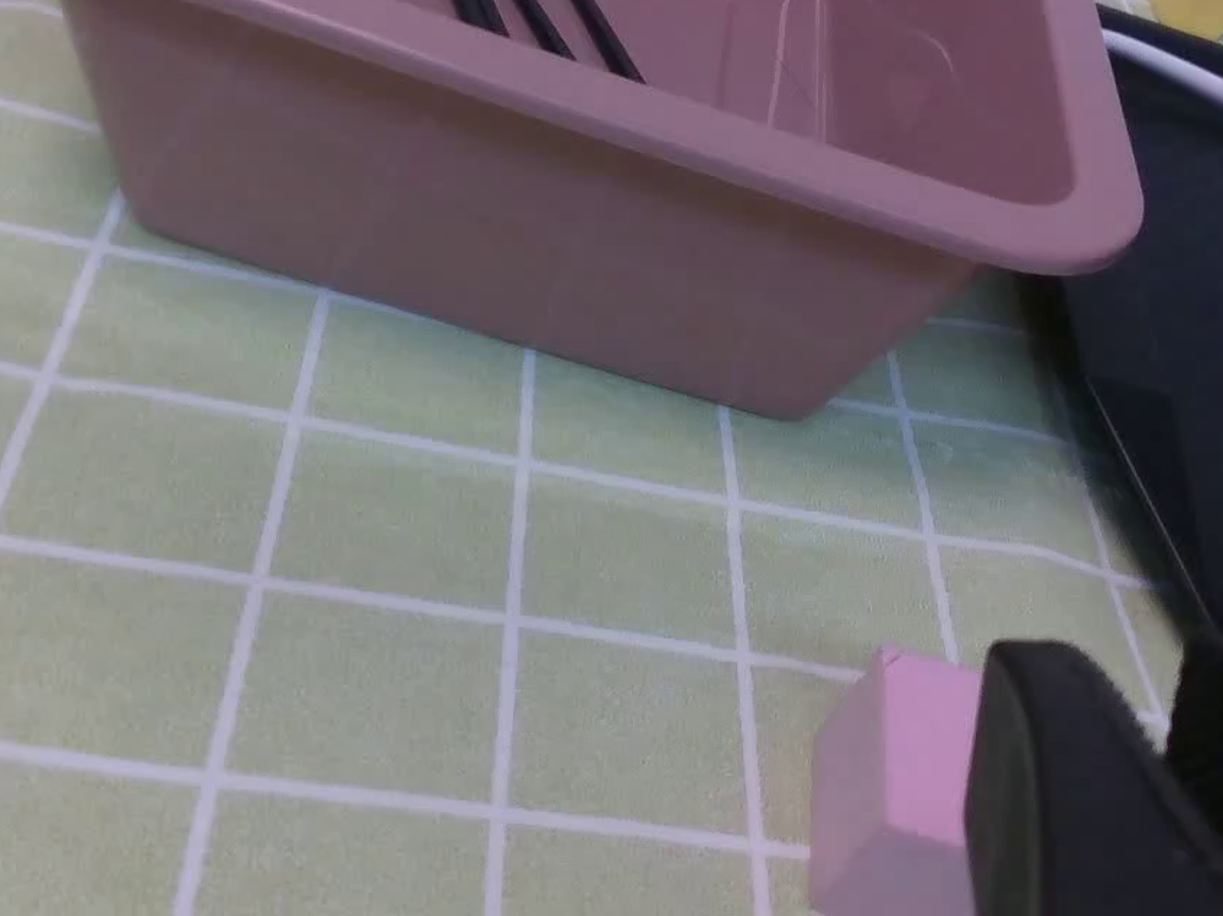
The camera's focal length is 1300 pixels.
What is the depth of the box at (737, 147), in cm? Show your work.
Physical size ≈ 20.9 cm
Edges: (110, 147), (1131, 147)
Size in pixels = 1131 − 110 = 1021 px
Distance from the camera = focal length × physical size ÷ size in pixels = 1300 × 20.9 ÷ 1021 = 26.6 cm
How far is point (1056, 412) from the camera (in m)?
0.358
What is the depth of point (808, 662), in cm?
27.9
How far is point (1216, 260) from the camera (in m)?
0.427
